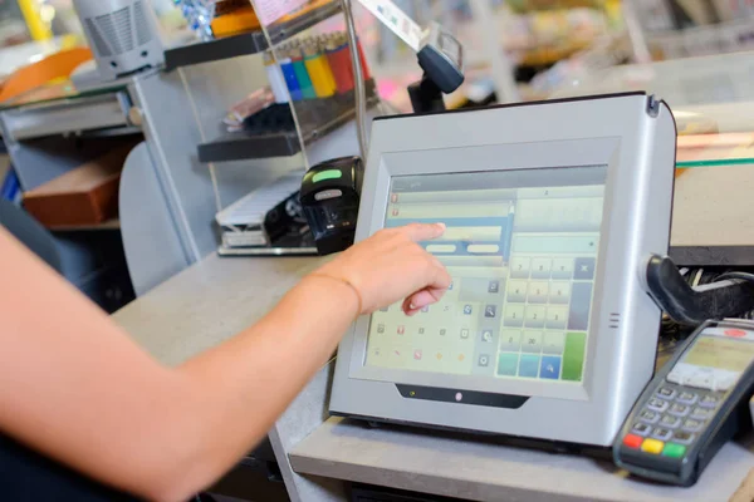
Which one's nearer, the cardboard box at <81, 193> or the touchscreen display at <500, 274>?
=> Looks like the touchscreen display.
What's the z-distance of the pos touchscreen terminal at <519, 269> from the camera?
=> Roughly 140.2 centimeters.
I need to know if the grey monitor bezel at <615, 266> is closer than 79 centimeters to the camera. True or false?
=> false
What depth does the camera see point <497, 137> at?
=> Around 143.6 centimeters.
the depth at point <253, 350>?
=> Maybe 117.2 centimeters.
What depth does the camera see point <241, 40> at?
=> Its depth is about 202.8 centimeters.
